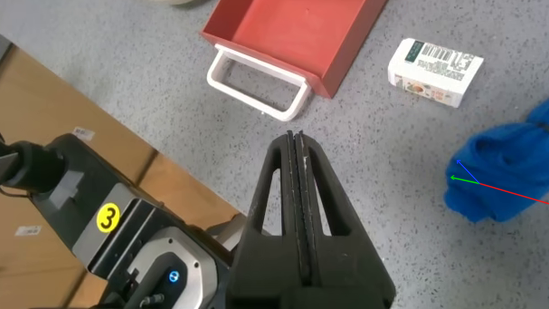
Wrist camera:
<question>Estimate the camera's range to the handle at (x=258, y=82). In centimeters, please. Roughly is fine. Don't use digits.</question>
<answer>Forty-two centimetres.</answer>
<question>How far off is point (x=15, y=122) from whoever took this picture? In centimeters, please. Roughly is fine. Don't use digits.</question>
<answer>Eighty-nine centimetres.</answer>
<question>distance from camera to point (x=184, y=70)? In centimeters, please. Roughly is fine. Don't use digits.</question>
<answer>Forty-eight centimetres.</answer>
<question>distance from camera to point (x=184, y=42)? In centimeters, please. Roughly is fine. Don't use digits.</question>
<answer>Forty-nine centimetres.</answer>
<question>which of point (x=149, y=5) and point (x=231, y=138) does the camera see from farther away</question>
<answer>Point (x=149, y=5).</answer>
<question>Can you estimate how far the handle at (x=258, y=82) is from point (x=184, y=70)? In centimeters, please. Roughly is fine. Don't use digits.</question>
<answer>Fourteen centimetres.</answer>
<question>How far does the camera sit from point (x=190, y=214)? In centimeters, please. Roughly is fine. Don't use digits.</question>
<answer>One hundred thirty-two centimetres.</answer>
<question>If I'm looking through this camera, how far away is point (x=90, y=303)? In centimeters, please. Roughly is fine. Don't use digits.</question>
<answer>One hundred thirty-nine centimetres.</answer>
